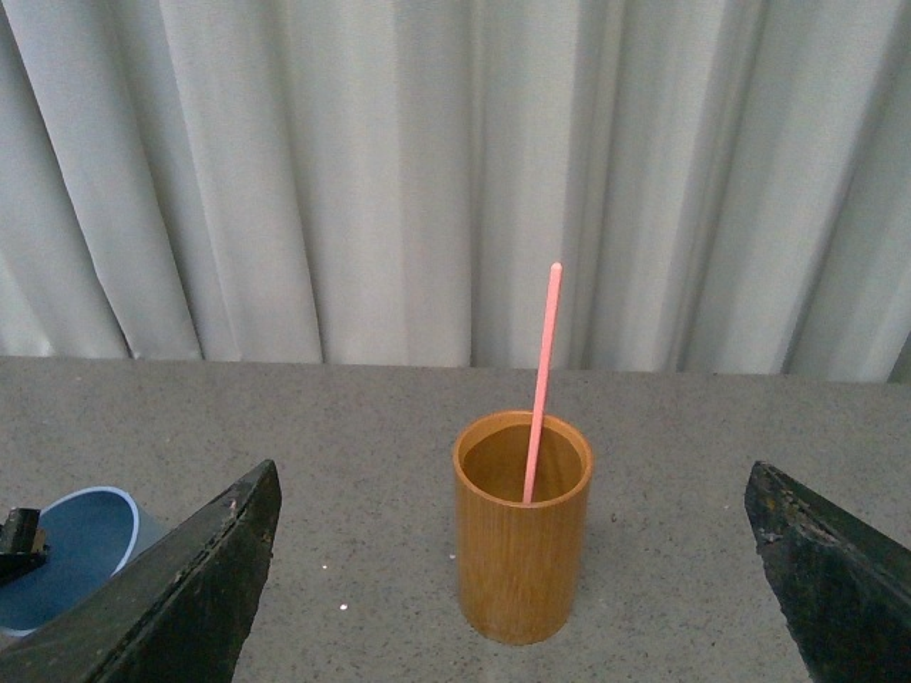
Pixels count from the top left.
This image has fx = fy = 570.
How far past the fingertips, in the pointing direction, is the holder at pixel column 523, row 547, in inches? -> 5.5
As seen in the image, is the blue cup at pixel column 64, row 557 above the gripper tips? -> no
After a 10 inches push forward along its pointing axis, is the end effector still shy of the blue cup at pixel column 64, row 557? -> no
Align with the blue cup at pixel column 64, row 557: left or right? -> left
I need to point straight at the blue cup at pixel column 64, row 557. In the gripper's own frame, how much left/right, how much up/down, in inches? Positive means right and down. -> -9.5, 8.0
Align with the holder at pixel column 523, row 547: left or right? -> right
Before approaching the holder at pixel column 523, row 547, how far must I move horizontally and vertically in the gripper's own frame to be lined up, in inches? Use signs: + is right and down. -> 1.1, 7.1
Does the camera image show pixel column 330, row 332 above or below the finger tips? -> above
